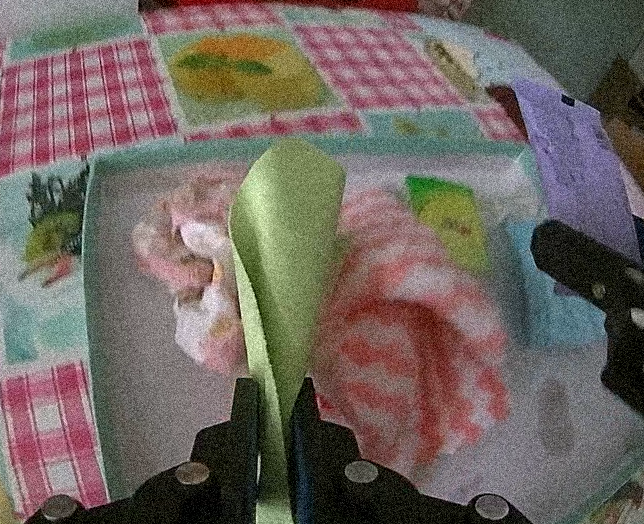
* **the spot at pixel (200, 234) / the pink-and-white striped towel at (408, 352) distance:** 0.096 m
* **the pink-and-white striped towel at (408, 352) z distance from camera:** 0.150 m
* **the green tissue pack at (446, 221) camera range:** 0.223 m
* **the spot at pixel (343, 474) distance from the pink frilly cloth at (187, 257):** 0.123 m
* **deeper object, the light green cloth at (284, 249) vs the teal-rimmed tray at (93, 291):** The teal-rimmed tray
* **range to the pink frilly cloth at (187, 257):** 0.171 m
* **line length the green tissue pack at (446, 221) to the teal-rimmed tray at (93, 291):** 0.177 m
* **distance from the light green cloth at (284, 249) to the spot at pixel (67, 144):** 0.179 m
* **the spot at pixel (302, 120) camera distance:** 0.273 m
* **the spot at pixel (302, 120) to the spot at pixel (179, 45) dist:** 0.124 m
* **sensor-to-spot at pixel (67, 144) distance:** 0.217 m
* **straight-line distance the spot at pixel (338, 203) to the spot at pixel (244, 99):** 0.167 m
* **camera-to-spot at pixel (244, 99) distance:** 0.272 m
